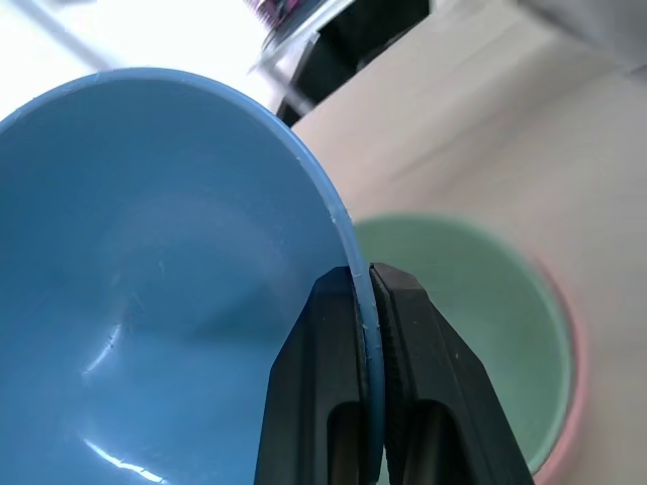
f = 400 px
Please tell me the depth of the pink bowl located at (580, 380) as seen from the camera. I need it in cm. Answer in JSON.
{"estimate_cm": 14.7}
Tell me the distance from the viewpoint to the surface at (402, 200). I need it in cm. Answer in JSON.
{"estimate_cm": 31.9}
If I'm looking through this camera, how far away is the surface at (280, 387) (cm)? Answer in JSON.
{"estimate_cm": 6.1}
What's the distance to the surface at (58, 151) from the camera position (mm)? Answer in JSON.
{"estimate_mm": 110}
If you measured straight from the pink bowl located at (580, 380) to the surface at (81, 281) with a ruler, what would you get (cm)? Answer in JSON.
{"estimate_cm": 18.1}
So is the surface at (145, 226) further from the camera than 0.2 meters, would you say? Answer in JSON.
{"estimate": false}
